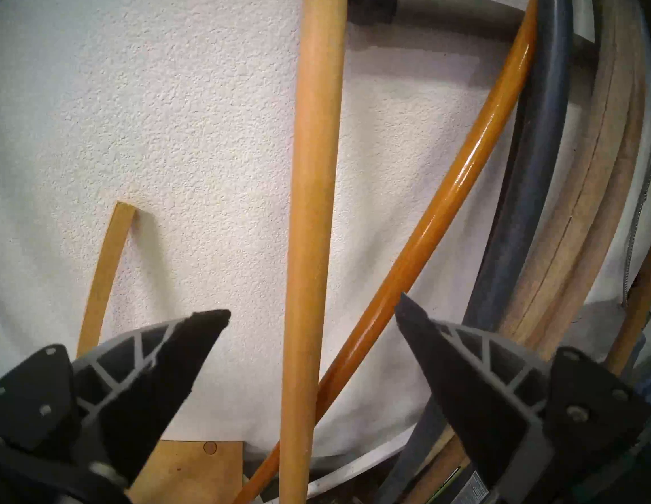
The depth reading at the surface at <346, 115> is 0.251 m.
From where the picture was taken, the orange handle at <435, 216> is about 0.216 m away.
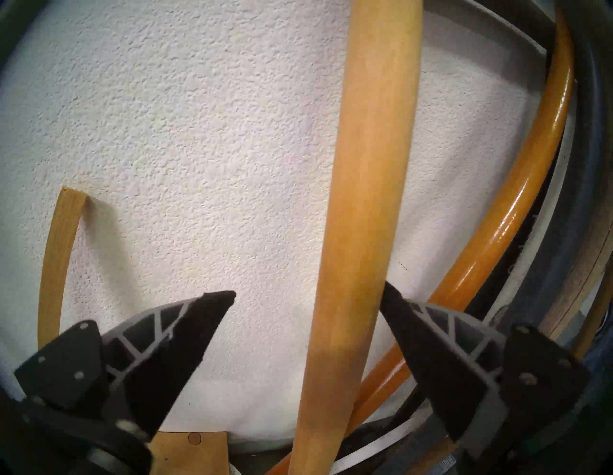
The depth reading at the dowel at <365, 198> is 0.091 m.
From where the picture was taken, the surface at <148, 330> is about 0.072 m away.
